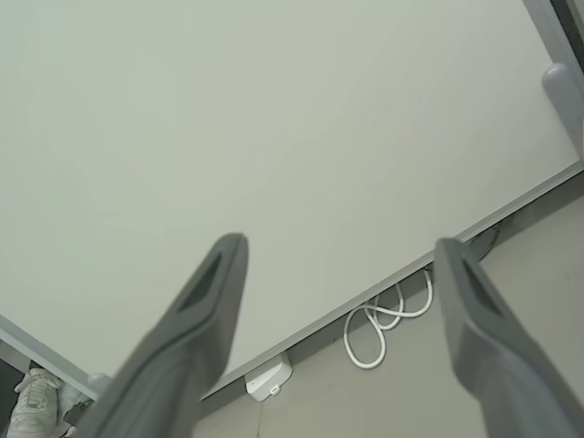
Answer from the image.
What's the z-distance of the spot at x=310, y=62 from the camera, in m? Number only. 0.619
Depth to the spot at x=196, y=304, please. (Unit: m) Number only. 0.087
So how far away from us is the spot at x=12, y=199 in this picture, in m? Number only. 0.737
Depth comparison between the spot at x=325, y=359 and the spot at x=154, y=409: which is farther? spot at x=325, y=359
